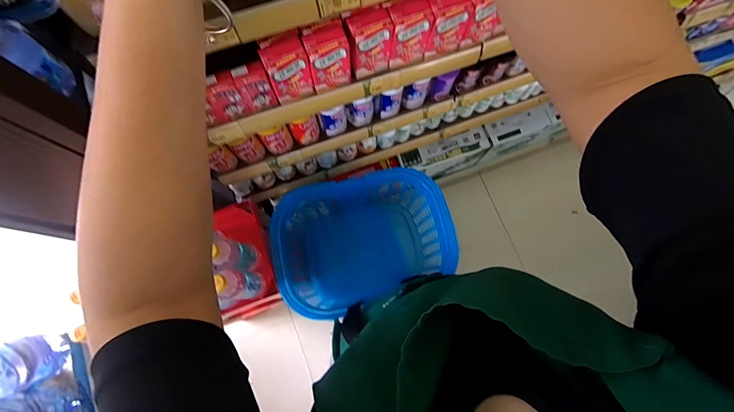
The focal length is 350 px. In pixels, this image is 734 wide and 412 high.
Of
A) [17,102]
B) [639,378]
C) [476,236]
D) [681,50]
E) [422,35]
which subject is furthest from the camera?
[476,236]

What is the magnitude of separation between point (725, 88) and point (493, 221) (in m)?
1.374

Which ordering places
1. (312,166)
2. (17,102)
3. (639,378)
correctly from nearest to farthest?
(639,378) → (17,102) → (312,166)

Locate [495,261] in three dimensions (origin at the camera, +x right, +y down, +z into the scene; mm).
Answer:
(590, 255, 1610)

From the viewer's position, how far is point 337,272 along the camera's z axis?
1.052 meters

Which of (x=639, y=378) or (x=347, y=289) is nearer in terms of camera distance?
(x=639, y=378)

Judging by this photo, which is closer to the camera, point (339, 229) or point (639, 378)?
point (639, 378)

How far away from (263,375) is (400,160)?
96.1cm

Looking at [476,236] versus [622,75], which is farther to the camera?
[476,236]

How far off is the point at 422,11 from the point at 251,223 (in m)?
0.583

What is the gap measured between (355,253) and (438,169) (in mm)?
459

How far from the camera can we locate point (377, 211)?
3.487ft

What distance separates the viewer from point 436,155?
126.1cm

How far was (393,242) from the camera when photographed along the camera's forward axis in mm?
1065

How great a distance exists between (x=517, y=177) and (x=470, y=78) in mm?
776

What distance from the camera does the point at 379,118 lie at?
0.835 metres

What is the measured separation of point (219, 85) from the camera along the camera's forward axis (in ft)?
1.785

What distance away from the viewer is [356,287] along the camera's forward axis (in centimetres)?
105.2

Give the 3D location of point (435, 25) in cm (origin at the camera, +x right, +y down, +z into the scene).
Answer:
(11.0, -29.0, 56.0)

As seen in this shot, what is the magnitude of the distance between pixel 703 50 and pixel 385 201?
1234mm

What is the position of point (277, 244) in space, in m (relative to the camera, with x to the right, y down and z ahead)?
(-0.209, 0.091, 0.818)

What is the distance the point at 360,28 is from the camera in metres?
0.538

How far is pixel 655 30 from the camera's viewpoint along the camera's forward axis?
23.5 cm
